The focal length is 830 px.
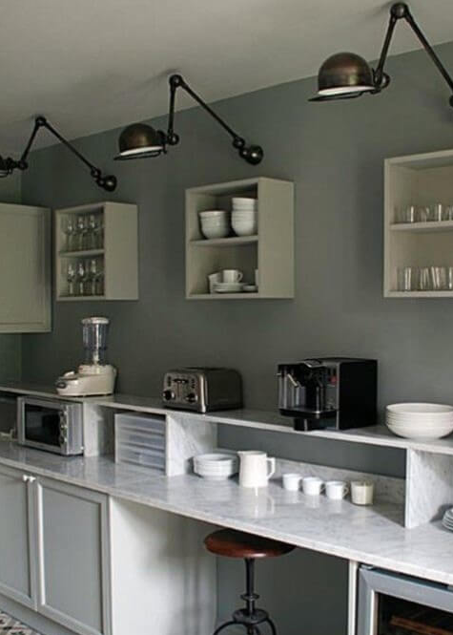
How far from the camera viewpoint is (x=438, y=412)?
9.26 ft

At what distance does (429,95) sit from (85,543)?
227 centimetres

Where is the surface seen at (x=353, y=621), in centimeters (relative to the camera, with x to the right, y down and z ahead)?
(38, 92, 246)

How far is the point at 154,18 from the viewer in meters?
2.74

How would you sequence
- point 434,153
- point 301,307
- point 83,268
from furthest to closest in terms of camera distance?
1. point 83,268
2. point 301,307
3. point 434,153

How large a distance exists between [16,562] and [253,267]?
5.99ft

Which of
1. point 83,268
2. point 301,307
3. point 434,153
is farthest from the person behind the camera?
point 83,268

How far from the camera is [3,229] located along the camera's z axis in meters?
4.74

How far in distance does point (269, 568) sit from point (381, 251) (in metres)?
1.46

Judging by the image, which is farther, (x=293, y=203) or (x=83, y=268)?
(x=83, y=268)

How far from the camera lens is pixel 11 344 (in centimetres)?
516

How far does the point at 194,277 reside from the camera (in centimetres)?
362

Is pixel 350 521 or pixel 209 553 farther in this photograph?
pixel 209 553

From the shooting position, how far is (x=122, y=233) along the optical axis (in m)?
4.20

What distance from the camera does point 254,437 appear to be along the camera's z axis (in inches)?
143

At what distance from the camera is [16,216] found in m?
4.79

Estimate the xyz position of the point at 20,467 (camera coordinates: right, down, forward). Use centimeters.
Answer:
(-96, 70, 391)

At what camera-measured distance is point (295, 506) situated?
305cm

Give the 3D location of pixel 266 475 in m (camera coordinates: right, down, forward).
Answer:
(0.16, 0.65, 3.37)

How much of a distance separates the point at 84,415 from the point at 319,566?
138 cm

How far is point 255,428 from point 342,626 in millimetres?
861

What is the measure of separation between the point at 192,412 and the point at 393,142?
4.51 ft

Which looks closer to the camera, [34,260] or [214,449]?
[214,449]
